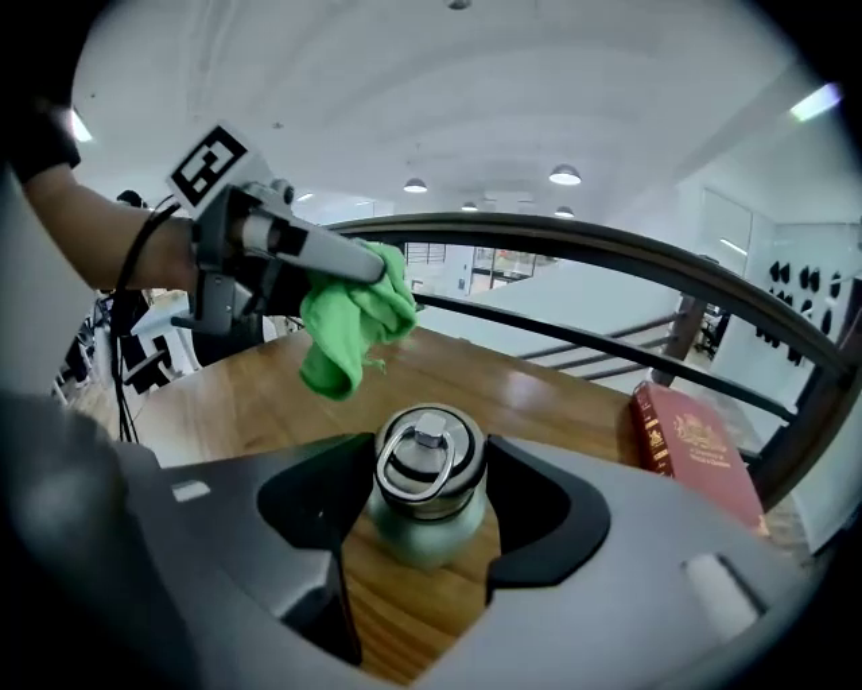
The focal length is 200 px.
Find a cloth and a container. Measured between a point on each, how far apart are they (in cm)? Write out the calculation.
Cloth: pixel (353, 317), depth ≈ 14.9 cm
Container: pixel (428, 475), depth ≈ 7.2 cm
Offset in the image plane ≈ 9.2 cm
Depth offset = 14.9 − 7.2 = 7.7 cm
Total distance = √(offset in the image plane² + depth offset²) = √(9.2² + 7.7²) = 12.0 cm
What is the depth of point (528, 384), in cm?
32.3
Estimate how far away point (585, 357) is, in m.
1.585
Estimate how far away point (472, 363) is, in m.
0.377
